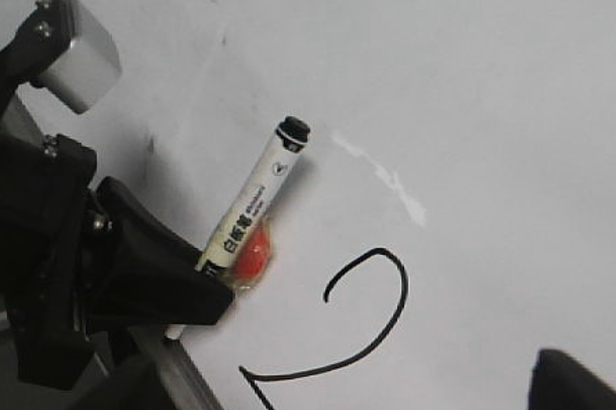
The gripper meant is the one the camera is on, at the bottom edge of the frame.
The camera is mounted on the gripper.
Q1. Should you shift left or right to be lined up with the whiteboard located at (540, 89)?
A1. right

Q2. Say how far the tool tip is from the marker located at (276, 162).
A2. approximately 0.206 meters

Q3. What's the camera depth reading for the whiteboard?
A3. approximately 0.278 meters

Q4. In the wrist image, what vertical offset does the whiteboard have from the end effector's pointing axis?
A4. up: 0.022 meters

